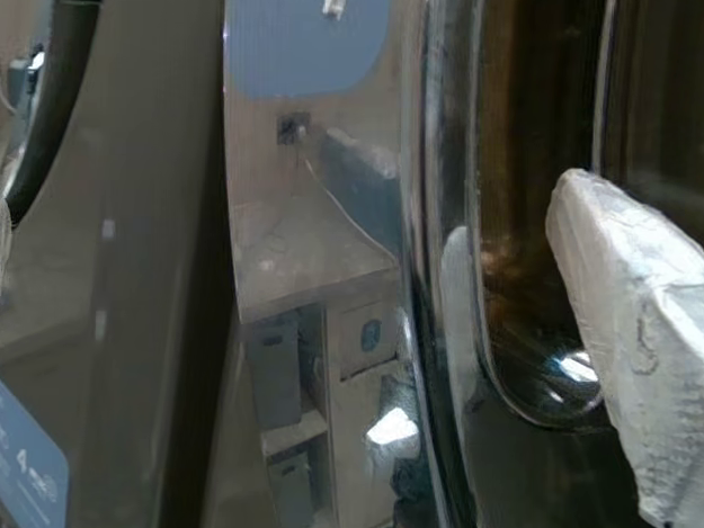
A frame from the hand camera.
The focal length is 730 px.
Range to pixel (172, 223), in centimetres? 32.6 centimetres.
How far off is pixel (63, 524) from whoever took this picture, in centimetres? 40.1 centimetres.
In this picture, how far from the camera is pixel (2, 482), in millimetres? 442 millimetres.
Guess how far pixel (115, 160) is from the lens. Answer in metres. 0.333 metres.
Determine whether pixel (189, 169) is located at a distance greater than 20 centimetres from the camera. Yes.
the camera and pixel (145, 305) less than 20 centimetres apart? No.
